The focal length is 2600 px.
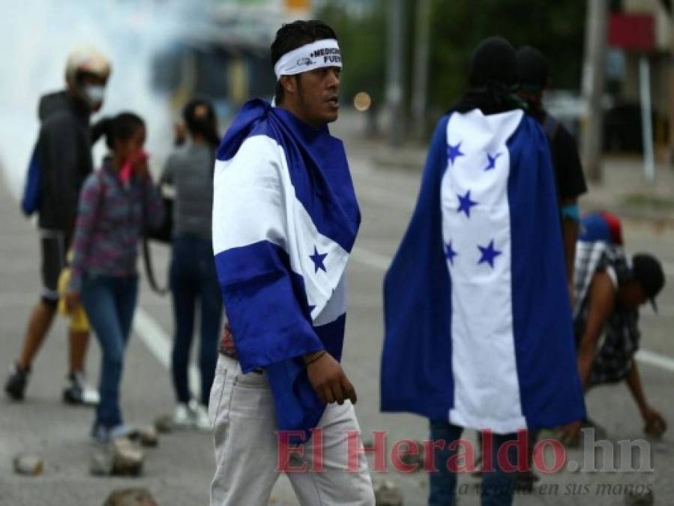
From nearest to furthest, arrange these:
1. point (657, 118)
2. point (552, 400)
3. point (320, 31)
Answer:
1. point (320, 31)
2. point (552, 400)
3. point (657, 118)

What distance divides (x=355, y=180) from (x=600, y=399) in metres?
44.3

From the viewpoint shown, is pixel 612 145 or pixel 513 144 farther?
pixel 612 145

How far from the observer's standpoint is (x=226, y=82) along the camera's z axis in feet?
240

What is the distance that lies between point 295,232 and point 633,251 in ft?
73.9

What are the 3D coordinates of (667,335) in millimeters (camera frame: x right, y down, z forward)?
(2519, 628, 19816)

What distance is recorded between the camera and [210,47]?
6597 centimetres

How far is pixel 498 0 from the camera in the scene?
249 feet

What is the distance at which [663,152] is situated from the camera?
67772mm

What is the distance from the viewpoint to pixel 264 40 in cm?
7447

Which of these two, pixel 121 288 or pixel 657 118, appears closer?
pixel 121 288

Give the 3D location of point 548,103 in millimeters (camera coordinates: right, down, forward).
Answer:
(6234, -4421, 76688)

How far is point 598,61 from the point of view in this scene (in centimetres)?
4842

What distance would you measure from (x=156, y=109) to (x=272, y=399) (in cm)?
5030

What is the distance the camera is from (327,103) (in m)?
7.70

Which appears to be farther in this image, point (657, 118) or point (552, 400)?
point (657, 118)

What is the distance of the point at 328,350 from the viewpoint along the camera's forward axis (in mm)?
7679

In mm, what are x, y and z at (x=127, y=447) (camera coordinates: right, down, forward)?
(-1017, 941, 12601)

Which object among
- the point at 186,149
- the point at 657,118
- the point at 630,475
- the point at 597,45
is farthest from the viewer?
the point at 657,118

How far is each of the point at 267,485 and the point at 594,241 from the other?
19.0ft

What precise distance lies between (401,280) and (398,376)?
0.40 meters

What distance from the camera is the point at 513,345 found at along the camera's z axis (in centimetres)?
998

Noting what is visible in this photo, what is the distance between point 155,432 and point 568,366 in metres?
4.18
